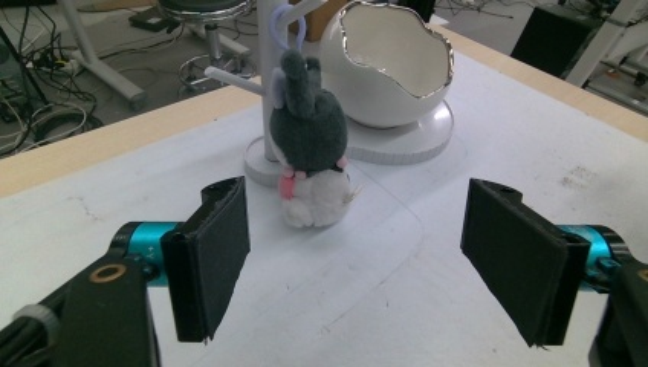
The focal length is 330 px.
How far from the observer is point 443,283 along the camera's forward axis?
0.248 meters

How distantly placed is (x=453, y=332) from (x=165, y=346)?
0.185 m

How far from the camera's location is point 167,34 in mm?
1859

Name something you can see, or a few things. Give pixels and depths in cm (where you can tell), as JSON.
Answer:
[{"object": "white egg-shaped bowl", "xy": [385, 64]}, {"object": "white post stand", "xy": [266, 77], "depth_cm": 23.8}]

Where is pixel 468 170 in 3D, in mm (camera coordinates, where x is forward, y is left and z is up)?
(338, -147, 13)

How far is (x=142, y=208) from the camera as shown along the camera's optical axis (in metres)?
0.269

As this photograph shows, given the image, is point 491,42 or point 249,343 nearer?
point 249,343

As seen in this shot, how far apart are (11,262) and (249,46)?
178.7 cm

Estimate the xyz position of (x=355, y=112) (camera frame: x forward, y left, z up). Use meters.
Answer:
(0.317, -0.030, 0.068)

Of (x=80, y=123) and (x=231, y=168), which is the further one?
(x=80, y=123)

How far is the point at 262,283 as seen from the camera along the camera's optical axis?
234mm

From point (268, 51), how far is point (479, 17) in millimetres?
2814

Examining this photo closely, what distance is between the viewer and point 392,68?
373 millimetres

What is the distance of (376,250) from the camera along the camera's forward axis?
263mm

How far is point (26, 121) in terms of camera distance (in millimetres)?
1244

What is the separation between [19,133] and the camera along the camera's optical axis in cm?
121.4

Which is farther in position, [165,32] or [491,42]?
[491,42]

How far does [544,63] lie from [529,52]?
0.099 metres
